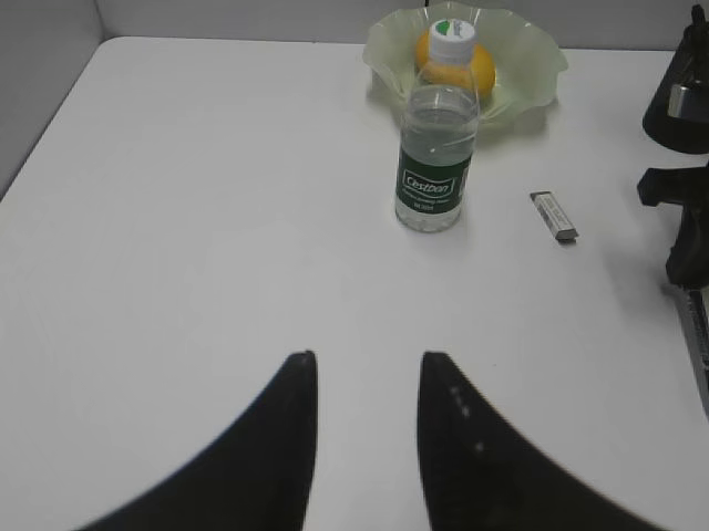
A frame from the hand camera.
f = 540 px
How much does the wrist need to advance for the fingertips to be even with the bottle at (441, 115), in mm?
302 mm.

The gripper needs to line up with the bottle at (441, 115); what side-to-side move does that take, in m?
0.058 m to the right.

